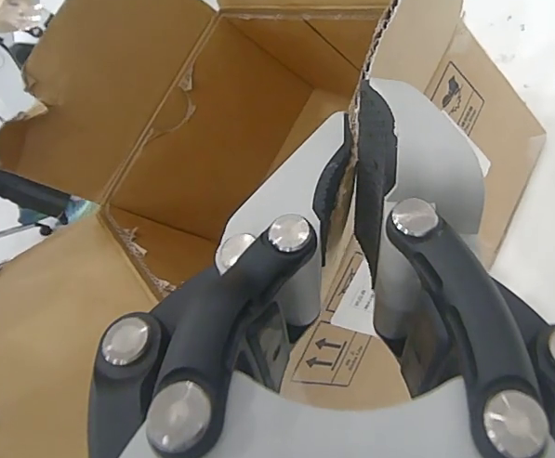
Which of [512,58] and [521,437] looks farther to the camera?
[512,58]

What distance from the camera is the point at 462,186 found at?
9.4 cm

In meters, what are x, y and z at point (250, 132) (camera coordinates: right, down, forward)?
(-0.034, -0.099, 0.478)

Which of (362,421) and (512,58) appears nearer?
(362,421)

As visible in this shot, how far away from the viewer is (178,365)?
0.238 ft

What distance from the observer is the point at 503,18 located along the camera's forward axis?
14.45 inches

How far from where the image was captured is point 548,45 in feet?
1.08

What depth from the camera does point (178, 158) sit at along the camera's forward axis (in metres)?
0.45

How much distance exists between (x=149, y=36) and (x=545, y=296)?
378 mm

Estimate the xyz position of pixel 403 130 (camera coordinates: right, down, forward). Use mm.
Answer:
(27, -21, 99)

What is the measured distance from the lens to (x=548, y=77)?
1.058 feet

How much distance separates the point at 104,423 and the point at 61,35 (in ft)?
1.21

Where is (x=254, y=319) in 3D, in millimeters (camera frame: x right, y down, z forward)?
(-4, 15, 84)

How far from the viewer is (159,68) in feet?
1.32

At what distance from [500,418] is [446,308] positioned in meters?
0.02

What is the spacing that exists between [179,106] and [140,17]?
8.8cm

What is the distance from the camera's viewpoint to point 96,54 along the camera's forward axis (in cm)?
37.6

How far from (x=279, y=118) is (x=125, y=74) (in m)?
0.16

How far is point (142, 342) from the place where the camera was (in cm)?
7.9

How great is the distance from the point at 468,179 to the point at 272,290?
4.7 cm
